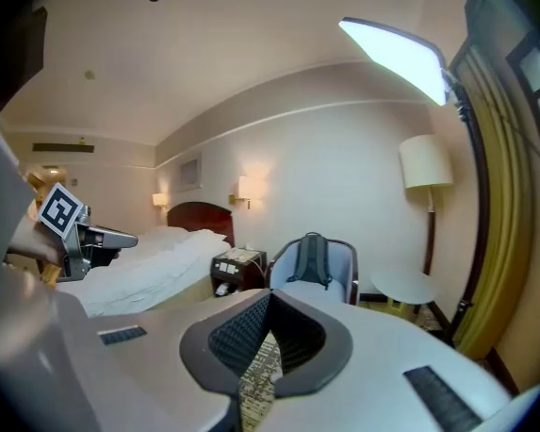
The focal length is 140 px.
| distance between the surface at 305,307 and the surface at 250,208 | 5.9 ft |
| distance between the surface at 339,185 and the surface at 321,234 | 1.8 ft |
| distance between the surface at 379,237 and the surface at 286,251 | 3.2 ft |
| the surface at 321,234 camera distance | 4.9 ft |
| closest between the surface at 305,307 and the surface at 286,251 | the surface at 305,307 |
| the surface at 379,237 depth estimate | 4.0 ft |
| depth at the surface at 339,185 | 4.5 ft |
